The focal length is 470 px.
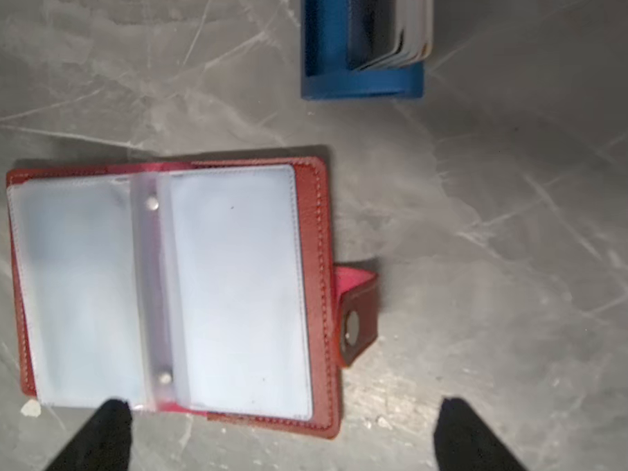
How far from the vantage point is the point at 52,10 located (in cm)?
19.5

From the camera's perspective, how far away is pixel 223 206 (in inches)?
7.61

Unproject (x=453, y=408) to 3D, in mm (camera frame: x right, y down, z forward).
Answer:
(28, 32, 105)

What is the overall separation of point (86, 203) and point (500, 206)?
0.572 ft

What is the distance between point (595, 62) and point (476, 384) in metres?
0.112

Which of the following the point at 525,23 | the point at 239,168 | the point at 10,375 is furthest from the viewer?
the point at 10,375

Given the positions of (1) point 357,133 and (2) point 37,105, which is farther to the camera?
(2) point 37,105

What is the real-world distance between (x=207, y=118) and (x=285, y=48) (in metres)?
0.043

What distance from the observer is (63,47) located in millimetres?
198

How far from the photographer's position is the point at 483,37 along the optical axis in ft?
0.534

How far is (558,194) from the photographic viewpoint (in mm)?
169

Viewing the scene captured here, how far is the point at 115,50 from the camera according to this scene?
0.193 metres

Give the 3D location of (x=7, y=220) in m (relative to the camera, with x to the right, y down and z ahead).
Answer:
(-0.156, -0.007, 0.223)

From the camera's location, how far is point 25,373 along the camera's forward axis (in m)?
0.237

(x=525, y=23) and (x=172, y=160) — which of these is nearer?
(x=525, y=23)

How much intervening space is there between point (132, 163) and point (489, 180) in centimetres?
14.7

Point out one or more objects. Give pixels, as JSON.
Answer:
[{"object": "clear sleeves", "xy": [233, 286]}]

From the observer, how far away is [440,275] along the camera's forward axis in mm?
183
